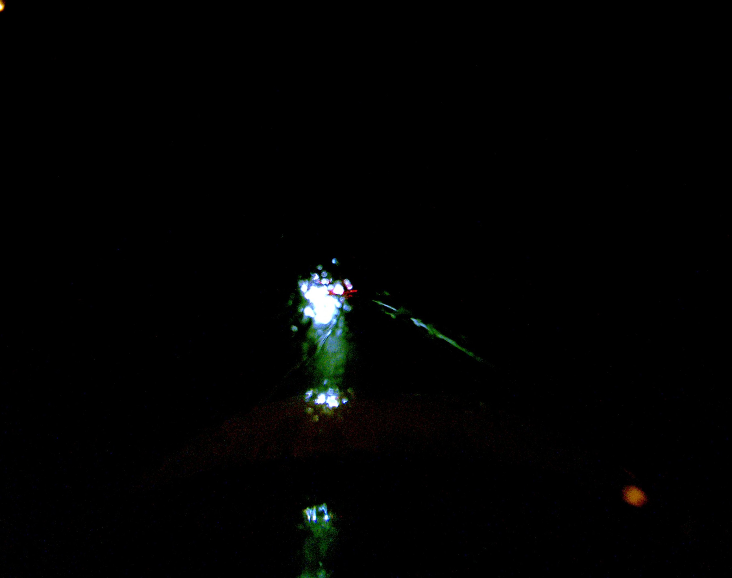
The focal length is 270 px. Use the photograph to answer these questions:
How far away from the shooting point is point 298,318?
15170mm

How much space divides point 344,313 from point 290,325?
5991 millimetres

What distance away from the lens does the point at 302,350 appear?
688 centimetres

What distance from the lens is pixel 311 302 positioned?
32724 millimetres

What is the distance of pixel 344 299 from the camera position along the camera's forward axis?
49.7 m

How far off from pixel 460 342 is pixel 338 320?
7.80 metres

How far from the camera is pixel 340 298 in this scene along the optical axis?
4971 centimetres

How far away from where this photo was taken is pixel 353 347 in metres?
7.50

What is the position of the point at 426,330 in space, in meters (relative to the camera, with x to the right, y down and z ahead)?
(2.08, 1.58, 10.26)

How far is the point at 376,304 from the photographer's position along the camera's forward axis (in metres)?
27.9

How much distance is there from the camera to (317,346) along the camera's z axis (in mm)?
7712

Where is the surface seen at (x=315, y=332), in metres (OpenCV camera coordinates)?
(-2.07, 1.66, 10.21)

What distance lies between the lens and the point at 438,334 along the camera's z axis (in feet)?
29.5

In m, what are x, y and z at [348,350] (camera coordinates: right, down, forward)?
(-0.59, 1.64, 7.17)
